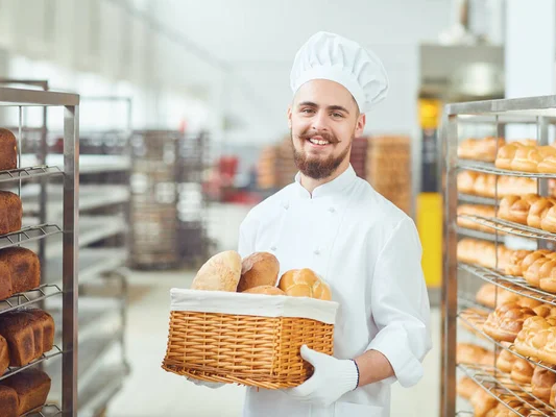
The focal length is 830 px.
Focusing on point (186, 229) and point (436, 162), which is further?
point (186, 229)

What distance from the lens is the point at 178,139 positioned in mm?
10289

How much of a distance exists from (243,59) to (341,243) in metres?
18.3

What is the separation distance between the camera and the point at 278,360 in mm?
1701

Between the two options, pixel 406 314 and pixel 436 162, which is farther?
pixel 436 162

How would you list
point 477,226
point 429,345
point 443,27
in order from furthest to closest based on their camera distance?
point 443,27, point 477,226, point 429,345

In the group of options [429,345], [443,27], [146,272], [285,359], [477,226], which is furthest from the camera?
[443,27]

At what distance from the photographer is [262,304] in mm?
1717

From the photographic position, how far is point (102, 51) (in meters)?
13.9

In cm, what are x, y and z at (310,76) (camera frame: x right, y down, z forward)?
(8, -34, 212)

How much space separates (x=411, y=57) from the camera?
734 inches

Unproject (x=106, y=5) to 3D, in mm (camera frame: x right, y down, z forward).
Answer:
(-2910, -3452, 14215)

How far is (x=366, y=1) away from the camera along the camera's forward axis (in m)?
18.2

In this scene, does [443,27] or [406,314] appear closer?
[406,314]

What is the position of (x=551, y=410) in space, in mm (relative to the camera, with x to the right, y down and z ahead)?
(812, 600, 2467)

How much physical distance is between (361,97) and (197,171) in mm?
8427

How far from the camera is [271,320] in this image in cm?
171

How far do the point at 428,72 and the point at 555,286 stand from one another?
5.28 metres

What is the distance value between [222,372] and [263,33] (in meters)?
17.8

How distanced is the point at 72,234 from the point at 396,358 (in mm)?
881

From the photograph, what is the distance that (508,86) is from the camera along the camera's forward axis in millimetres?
5755

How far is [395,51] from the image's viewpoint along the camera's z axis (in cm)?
1859

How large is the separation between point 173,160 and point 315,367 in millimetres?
8708
